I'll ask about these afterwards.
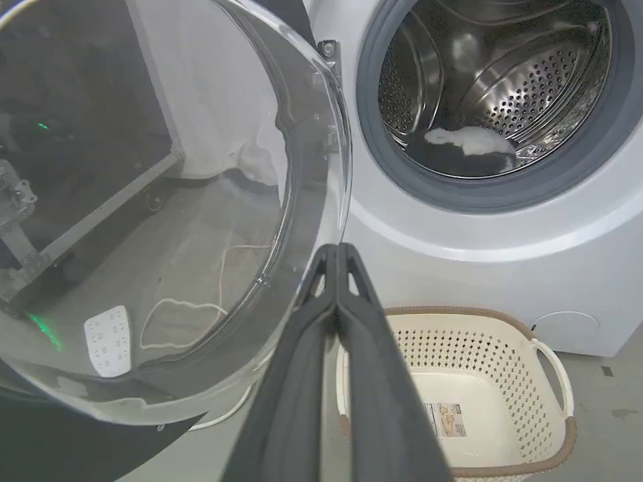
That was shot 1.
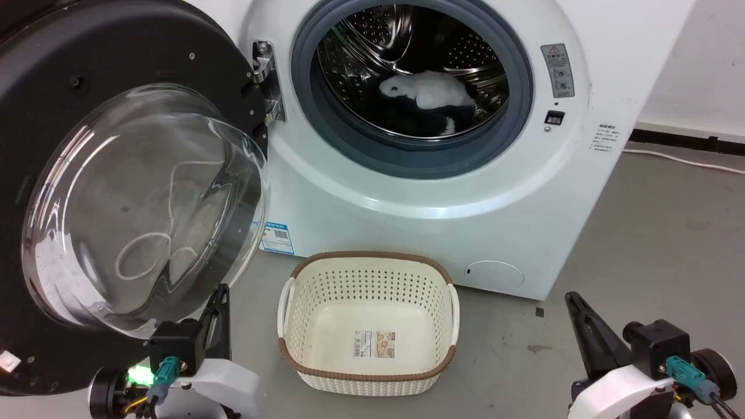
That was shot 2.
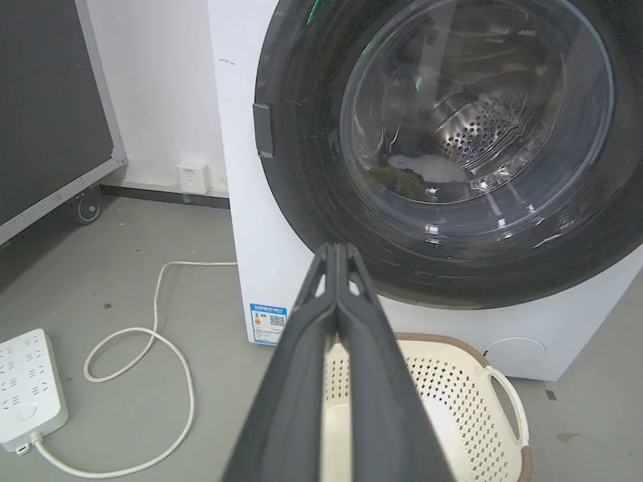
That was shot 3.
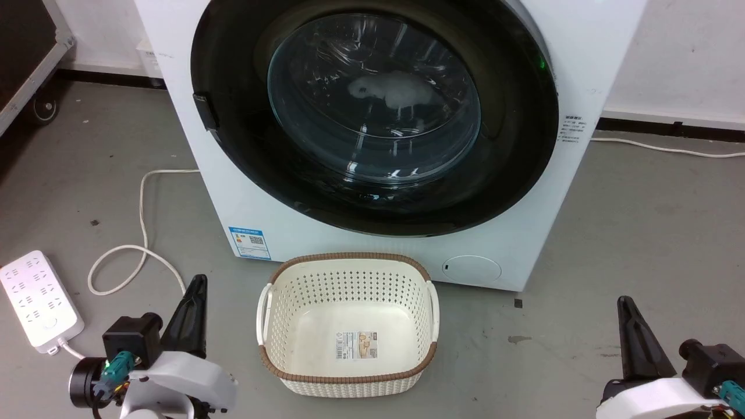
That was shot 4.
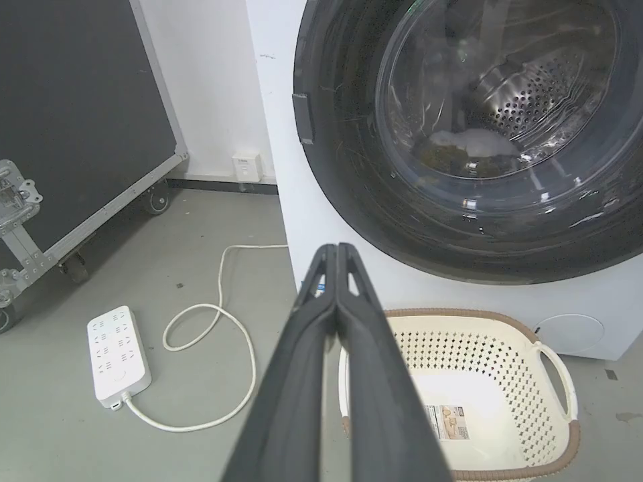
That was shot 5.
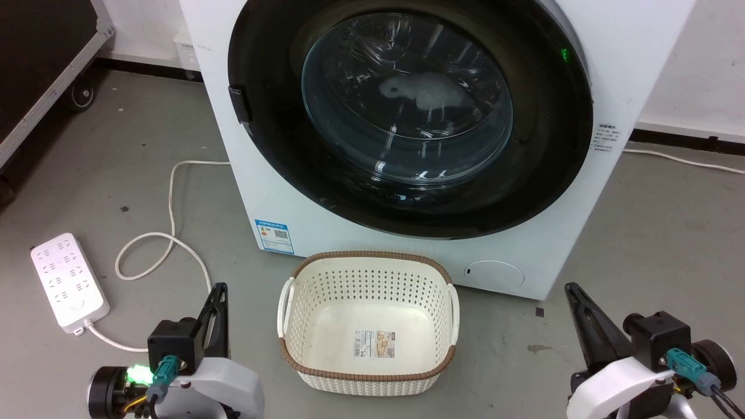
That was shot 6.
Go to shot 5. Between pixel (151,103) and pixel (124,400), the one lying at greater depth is pixel (151,103).
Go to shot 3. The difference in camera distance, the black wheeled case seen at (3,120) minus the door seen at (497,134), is 30.7 cm.
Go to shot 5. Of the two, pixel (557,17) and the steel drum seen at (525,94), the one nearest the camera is pixel (557,17).
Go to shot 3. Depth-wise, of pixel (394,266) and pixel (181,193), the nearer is pixel (394,266).
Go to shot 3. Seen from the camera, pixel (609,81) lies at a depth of 30.8 cm.
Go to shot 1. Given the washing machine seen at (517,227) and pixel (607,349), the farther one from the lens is pixel (607,349).
